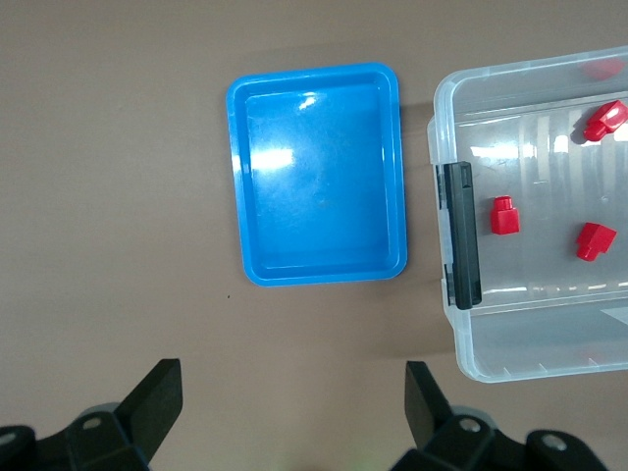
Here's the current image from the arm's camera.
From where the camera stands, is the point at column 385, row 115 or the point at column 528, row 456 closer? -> the point at column 528, row 456
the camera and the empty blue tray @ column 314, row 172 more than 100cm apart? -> nope
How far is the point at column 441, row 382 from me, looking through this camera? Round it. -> about 66cm
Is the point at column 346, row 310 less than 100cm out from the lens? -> yep
